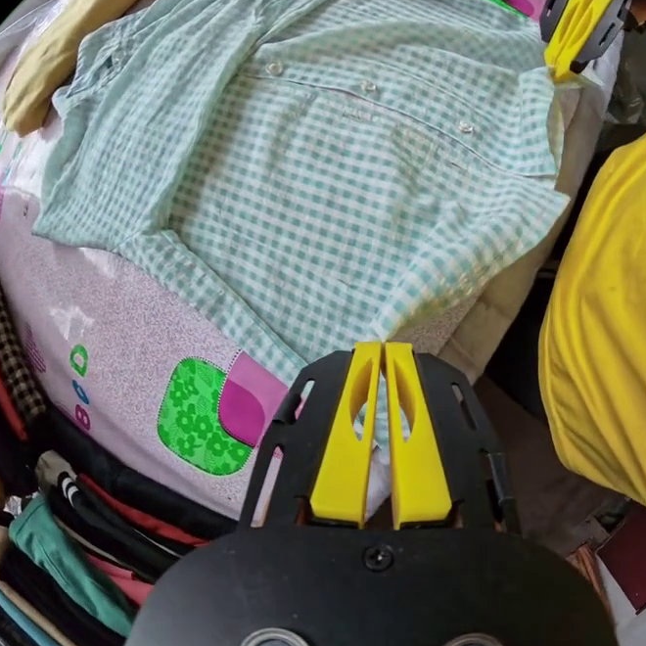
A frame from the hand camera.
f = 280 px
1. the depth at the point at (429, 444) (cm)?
7.1 cm
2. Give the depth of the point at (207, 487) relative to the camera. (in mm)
322 mm
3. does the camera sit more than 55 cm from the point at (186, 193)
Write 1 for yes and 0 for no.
0
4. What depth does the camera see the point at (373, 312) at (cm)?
23.0 cm
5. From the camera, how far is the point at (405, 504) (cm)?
5.6 cm
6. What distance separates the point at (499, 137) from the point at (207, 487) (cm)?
52.5 cm
